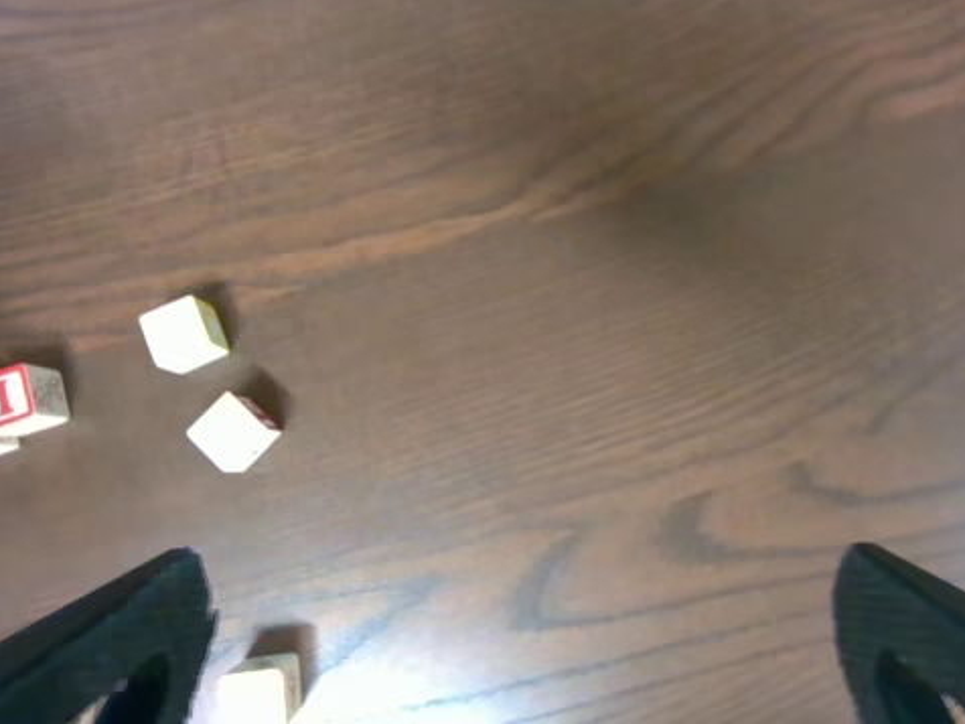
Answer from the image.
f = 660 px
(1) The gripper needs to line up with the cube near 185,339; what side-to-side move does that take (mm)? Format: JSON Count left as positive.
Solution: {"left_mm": 175}
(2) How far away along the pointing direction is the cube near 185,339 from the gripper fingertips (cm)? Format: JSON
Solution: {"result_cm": 25}
